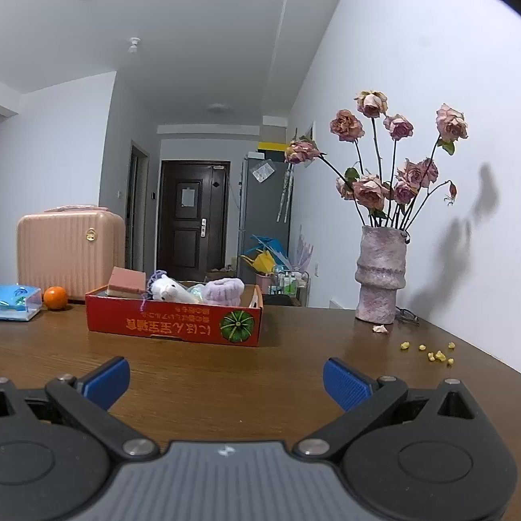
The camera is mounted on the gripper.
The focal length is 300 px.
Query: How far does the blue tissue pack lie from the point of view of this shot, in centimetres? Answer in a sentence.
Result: The depth of the blue tissue pack is 51.3 cm.
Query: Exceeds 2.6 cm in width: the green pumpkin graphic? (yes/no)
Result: yes
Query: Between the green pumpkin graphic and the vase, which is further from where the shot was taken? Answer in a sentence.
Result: In this photo, of the vase and the green pumpkin graphic, the more distant one is the vase.
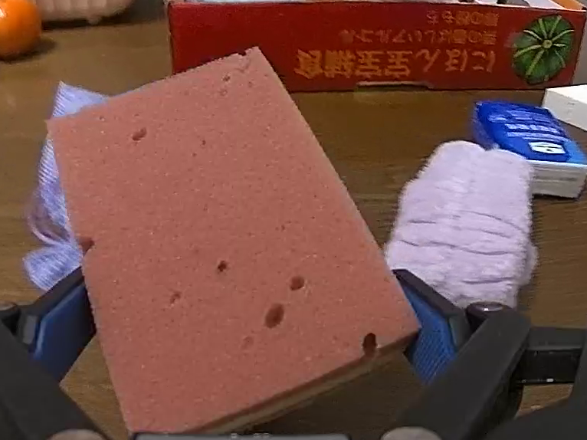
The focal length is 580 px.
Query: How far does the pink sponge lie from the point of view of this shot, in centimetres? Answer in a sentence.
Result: The depth of the pink sponge is 12.4 cm.
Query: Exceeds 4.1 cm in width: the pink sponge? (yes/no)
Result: yes
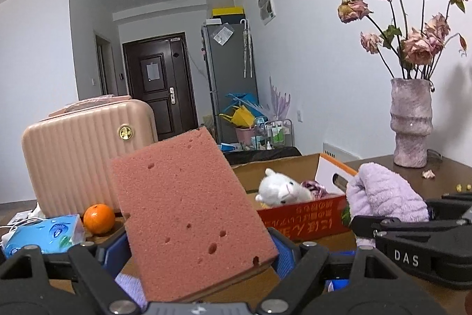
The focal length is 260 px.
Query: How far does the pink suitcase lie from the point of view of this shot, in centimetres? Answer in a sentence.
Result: The depth of the pink suitcase is 48.8 cm.
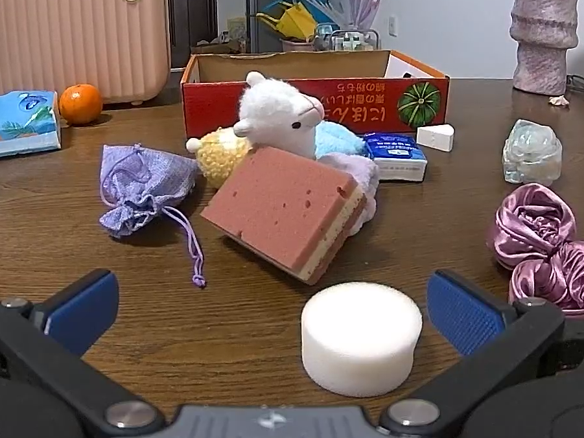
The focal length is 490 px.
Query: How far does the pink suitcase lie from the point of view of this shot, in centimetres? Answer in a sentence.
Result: The depth of the pink suitcase is 65.3 cm.
